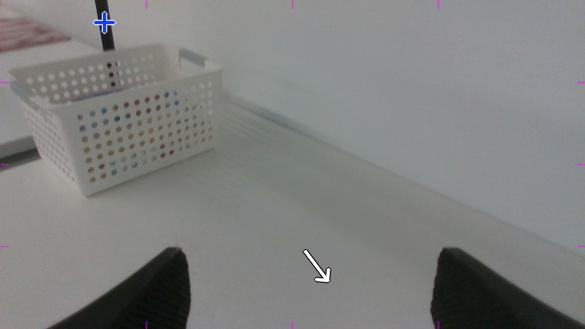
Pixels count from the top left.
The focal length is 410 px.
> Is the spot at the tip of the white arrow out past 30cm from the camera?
Yes
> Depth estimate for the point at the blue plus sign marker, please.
Roughly 79.4cm
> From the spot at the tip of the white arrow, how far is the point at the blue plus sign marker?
Roughly 65.1cm
